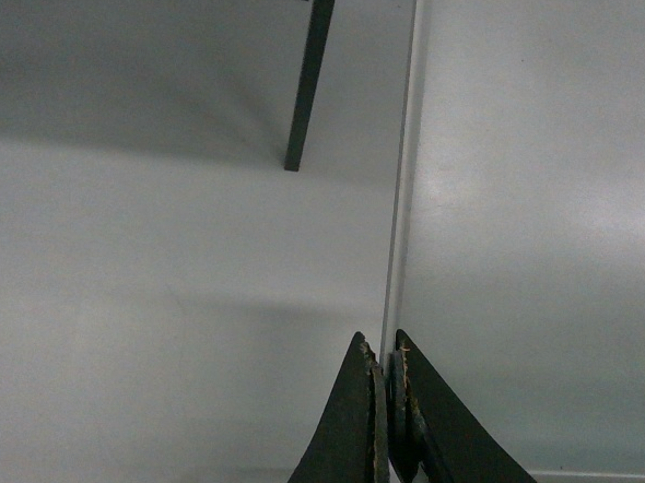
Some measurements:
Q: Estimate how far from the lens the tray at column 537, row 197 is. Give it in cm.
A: 12 centimetres
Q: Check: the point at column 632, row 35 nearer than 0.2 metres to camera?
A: yes
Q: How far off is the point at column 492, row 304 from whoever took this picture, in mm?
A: 108 millimetres
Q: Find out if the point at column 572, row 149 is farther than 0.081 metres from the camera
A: yes
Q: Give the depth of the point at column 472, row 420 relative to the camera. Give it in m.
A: 0.07 metres
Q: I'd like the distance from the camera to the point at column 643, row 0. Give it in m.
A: 0.14 metres
